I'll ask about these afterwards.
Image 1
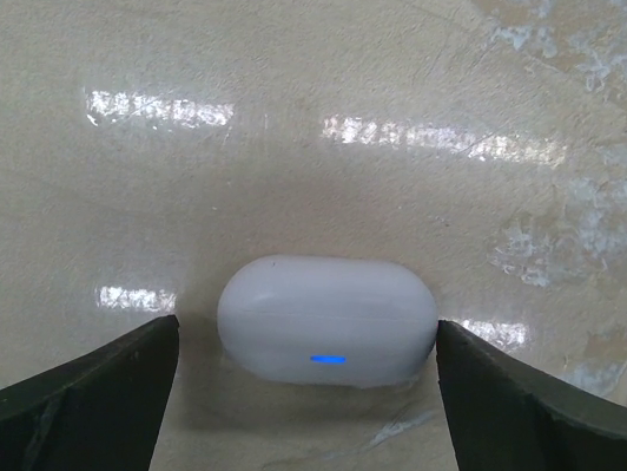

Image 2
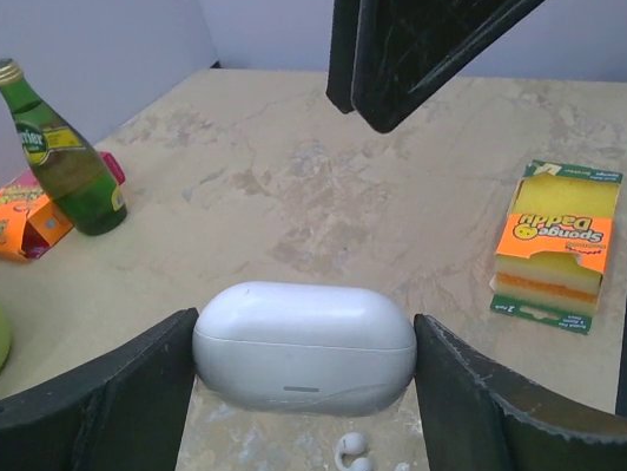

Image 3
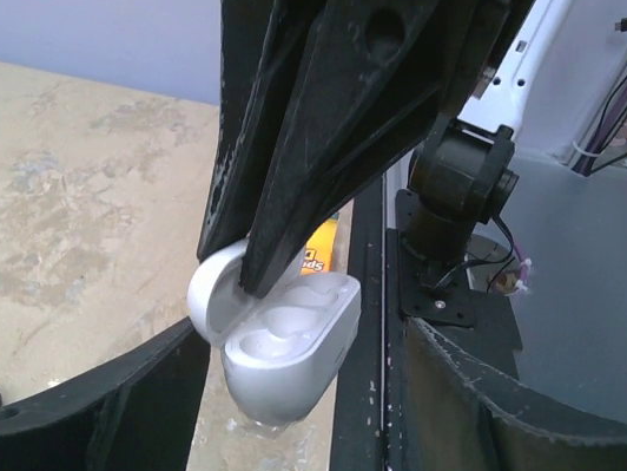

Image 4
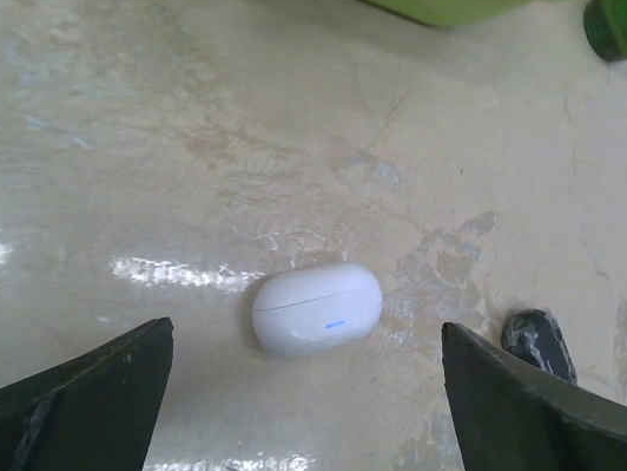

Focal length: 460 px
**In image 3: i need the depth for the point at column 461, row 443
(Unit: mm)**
85

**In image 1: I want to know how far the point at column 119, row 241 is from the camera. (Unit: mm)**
153

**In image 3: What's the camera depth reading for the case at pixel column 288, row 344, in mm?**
119

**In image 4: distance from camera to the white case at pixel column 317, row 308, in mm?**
207

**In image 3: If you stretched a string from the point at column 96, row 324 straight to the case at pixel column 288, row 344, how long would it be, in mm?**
296

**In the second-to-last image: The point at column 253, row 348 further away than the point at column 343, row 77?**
Yes.

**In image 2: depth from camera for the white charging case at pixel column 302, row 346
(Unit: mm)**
126

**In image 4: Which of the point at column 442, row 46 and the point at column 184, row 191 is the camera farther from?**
point at column 442, row 46

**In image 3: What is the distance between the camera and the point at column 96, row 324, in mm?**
362

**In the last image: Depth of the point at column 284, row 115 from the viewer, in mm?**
243

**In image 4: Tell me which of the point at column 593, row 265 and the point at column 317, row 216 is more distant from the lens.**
point at column 593, row 265

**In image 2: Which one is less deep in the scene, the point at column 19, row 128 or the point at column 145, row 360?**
point at column 145, row 360

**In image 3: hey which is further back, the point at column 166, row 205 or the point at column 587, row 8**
point at column 587, row 8

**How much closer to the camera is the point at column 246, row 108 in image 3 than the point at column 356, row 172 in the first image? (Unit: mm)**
44

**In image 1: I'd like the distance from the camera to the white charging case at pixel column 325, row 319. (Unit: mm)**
131

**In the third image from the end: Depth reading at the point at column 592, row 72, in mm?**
588

